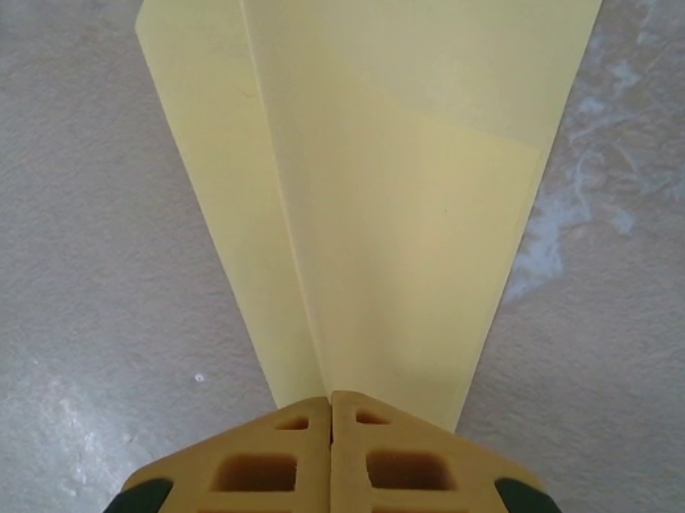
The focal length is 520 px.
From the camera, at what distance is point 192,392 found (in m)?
0.11

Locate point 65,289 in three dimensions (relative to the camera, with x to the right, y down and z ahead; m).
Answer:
(-0.061, 0.007, 0.112)

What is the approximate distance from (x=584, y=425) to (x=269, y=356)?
0.201 ft

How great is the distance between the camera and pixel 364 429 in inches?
3.07

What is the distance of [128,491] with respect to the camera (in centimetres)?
6.2

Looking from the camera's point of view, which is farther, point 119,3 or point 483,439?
point 119,3

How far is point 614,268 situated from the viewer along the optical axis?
0.10m

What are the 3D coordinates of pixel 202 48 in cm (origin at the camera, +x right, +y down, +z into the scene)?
(-3.3, -4.9, 11.9)

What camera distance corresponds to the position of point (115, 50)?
12.1cm

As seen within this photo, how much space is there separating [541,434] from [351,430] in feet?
0.14

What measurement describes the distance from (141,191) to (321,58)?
0.05m

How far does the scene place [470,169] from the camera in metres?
0.11

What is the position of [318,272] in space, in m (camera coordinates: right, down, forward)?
(-0.005, 0.003, 0.109)

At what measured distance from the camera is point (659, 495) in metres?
0.10

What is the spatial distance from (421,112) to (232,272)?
5.3cm

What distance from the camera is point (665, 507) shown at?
0.10m

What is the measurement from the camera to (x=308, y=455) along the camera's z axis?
0.07m

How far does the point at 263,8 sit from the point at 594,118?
0.08m

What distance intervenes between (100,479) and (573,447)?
0.09 m
